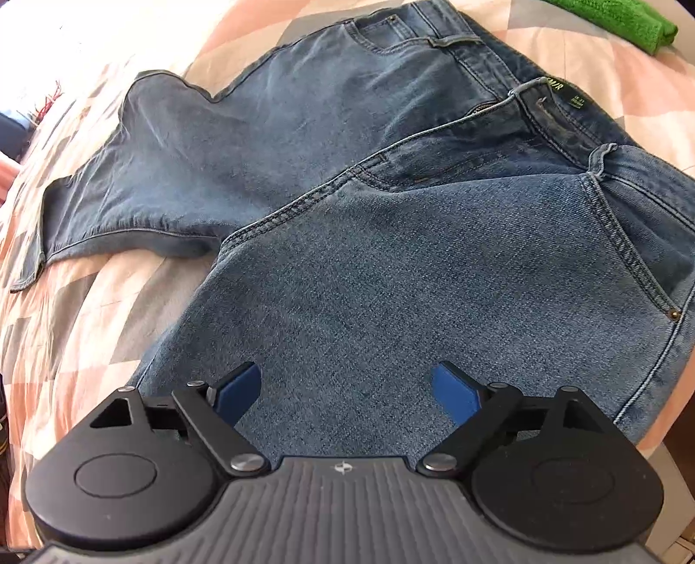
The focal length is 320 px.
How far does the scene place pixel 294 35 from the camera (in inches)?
11.00

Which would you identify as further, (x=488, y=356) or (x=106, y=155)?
(x=106, y=155)

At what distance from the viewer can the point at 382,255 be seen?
17.5cm

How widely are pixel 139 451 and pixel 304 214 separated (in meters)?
0.16

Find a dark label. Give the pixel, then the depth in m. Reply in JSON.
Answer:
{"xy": [568, 97], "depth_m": 0.152}

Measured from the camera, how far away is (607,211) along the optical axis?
13.4cm

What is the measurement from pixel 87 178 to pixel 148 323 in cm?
34.8

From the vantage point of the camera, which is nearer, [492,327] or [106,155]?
[492,327]

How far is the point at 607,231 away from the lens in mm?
134

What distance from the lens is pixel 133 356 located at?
0.23 meters

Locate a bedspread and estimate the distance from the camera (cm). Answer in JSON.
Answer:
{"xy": [87, 303], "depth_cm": 29.1}

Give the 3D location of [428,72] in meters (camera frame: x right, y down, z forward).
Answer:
(0.058, -0.153, 0.177)

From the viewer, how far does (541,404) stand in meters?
0.08

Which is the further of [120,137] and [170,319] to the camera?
[120,137]

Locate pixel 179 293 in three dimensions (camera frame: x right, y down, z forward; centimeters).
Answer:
(-13.8, -0.1, 24.5)

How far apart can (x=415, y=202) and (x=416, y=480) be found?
0.481 feet

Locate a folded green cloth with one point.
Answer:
(617, 18)

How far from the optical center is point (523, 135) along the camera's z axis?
0.16m

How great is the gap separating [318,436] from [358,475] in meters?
0.12

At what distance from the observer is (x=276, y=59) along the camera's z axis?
9.76 inches
